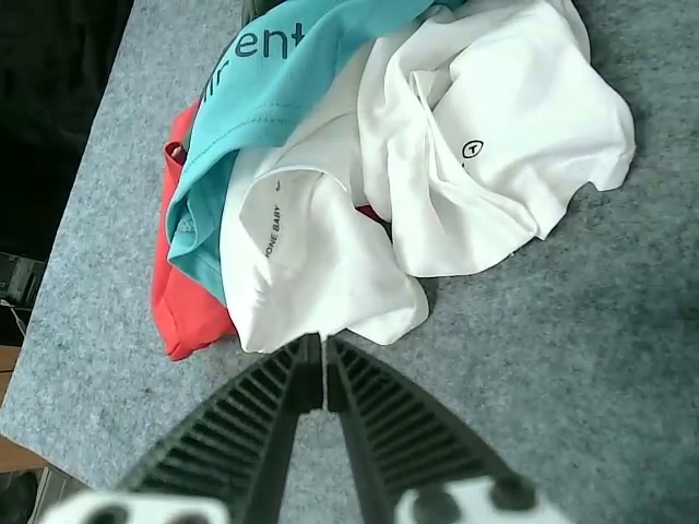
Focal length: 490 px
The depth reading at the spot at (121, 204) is 40.0 cm.
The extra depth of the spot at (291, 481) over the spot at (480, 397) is 3.6 cm.
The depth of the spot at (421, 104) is 23.2 cm.
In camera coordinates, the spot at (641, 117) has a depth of 23.9 cm.
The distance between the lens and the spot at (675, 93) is 23.5 cm.
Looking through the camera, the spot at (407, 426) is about 9.7 cm away.
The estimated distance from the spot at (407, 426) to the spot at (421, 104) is 17.4 cm.
